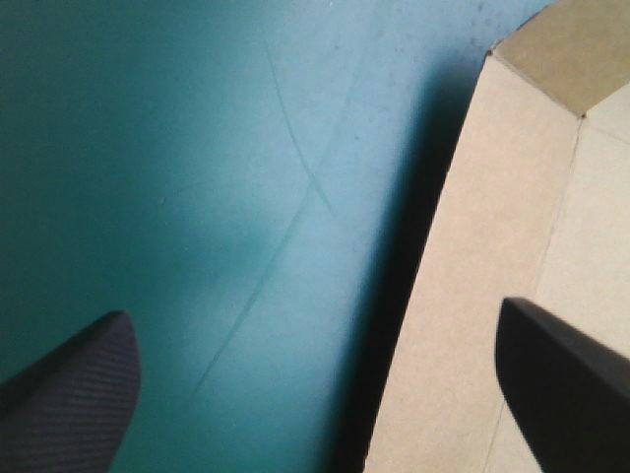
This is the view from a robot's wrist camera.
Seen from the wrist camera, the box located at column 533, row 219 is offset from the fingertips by fourteen centimetres right.
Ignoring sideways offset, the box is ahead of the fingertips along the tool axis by nineteen centimetres.
